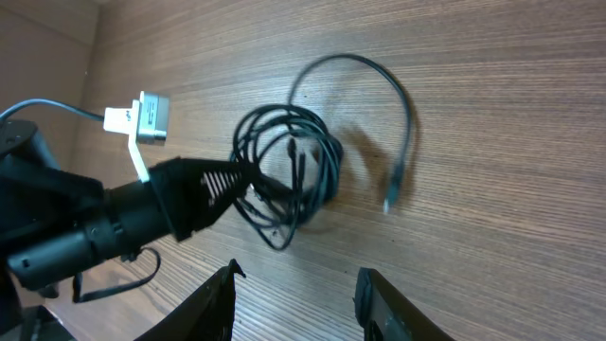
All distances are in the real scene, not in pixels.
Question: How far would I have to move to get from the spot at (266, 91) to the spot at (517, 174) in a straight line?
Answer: About 31 centimeters

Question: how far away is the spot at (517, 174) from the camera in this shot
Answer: About 26 centimeters

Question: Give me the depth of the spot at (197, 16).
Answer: About 55 centimeters

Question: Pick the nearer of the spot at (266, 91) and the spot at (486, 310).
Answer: The spot at (486, 310)

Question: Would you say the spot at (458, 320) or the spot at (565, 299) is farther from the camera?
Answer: The spot at (458, 320)

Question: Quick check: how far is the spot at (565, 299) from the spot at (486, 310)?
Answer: About 6 centimeters

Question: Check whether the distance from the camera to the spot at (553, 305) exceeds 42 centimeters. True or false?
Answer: False

